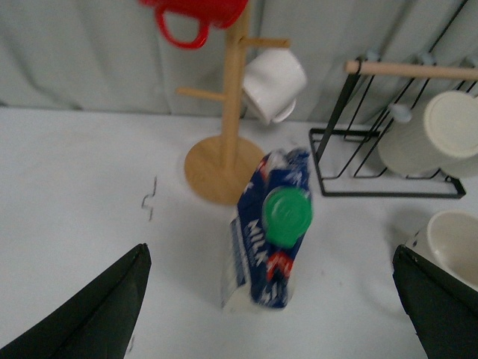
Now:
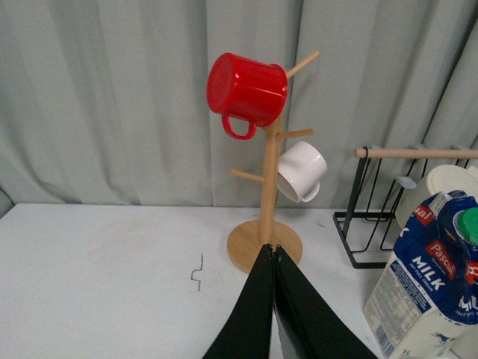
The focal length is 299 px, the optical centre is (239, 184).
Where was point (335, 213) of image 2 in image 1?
[312, 130]
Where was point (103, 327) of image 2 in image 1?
[42, 262]
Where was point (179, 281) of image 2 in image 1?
[128, 209]
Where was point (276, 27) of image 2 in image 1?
out of view
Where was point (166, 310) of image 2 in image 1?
[113, 243]
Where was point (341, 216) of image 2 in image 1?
[319, 133]
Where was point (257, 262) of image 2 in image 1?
on the gripper
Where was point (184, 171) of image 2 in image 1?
[128, 73]
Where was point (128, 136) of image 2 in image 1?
[40, 21]
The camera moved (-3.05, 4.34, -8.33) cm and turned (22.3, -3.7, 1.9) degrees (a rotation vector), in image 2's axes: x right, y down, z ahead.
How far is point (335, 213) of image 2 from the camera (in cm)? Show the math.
Match in image 1: (312, 130)
Lens distortion: small
Without the rotation = (312, 130) rotated by (-22.3, 3.7, -1.9) degrees = (334, 245)
Shift in y = 245 − 213 = 32 px
Pixels from centre = 245 − 184 = 61 px
Depth = (focal length × move down − pixels from centre × move ahead) / shift = (299 × 4.34 − 61 × (-8.33)) / 32 = (1297.66 − (-508.13)) / 32 = 1805.79 / 32 = 56.4 cm
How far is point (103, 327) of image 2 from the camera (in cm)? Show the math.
Match in image 1: (42, 262)
Lens distortion: small
Without the rotation = (42, 262) rotated by (-22.3, 3.7, -1.9) degrees = (37, 409)
Shift in y = 409 − 327 = 82 px
Pixels from centre = 409 − 184 = 225 px
Depth = (focal length × move down − pixels from centre × move ahead) / shift = (299 × 4.34 − 225 × (-8.33)) / 82 = (1297.66 − (-1874.25)) / 82 = 3171.91 / 82 = 38.7 cm
